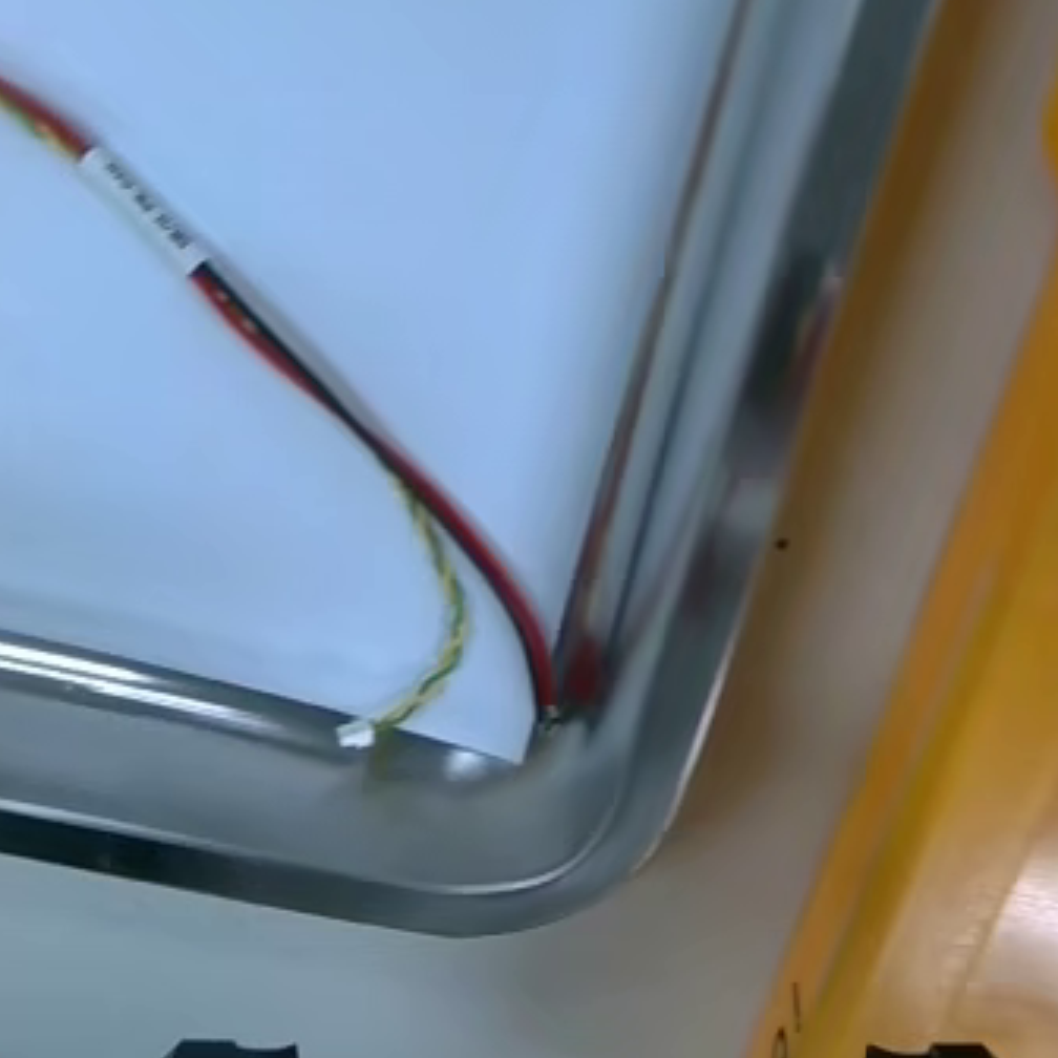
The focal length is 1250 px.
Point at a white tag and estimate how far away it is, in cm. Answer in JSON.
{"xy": [108, 174], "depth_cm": 19.5}
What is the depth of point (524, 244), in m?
0.199
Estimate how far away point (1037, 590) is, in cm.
15.2
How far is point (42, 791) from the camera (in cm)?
21.3
